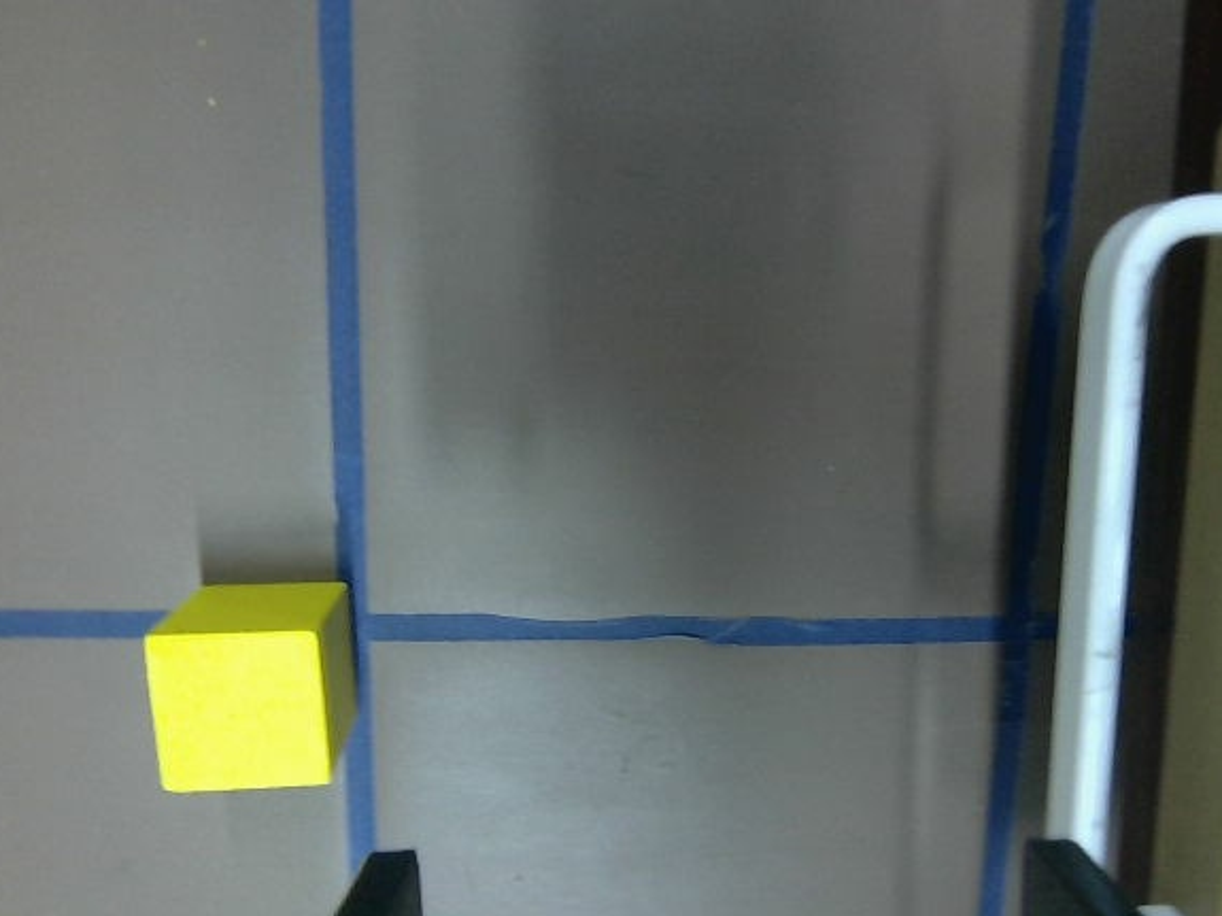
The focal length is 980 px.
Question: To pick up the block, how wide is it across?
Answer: 63mm

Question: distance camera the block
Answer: 297mm

